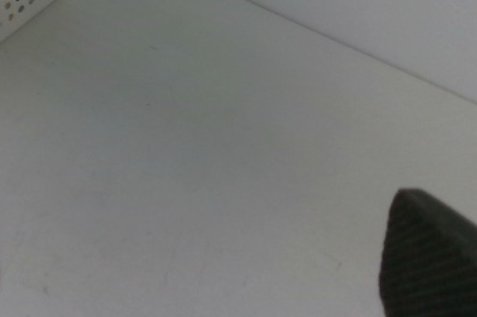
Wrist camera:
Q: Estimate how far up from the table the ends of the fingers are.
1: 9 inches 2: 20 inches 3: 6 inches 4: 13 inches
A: 4
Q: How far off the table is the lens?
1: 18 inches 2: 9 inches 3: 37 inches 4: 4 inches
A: 1
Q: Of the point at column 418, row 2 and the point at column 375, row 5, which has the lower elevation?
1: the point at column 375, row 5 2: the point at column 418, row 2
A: 1
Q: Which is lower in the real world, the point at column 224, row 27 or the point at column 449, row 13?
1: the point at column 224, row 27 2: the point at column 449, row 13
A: 1
